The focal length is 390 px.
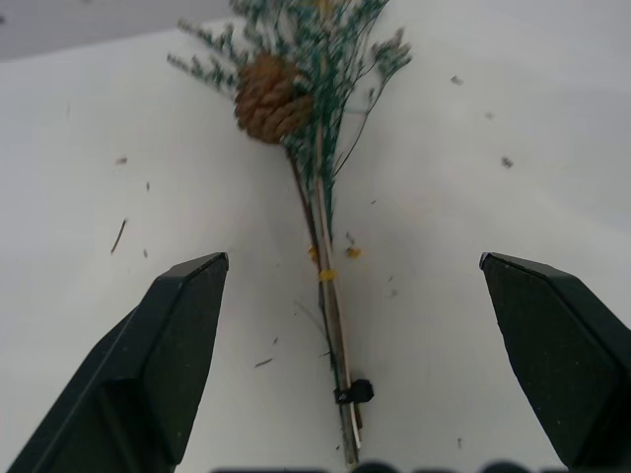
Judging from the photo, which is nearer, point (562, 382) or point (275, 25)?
point (562, 382)

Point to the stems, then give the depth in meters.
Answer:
[329, 306], 0.175 meters

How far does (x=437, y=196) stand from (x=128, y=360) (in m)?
0.172

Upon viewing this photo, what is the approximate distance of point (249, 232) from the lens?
7.50 inches

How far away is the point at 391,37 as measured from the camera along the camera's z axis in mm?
225

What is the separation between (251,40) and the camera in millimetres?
208

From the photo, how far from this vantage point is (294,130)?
6.93 inches

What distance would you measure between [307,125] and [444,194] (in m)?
0.079

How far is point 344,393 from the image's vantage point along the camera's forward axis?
0.537 ft

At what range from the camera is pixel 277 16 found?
214 millimetres

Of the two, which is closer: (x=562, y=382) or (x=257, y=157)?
(x=562, y=382)

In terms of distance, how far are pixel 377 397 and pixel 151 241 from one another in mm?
128

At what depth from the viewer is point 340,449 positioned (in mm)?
164

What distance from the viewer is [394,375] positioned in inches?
6.79

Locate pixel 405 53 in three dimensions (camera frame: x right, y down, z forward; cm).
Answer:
(5.2, -10.6, 22.0)

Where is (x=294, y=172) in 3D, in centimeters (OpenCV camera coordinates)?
(-1.0, -3.3, 19.4)
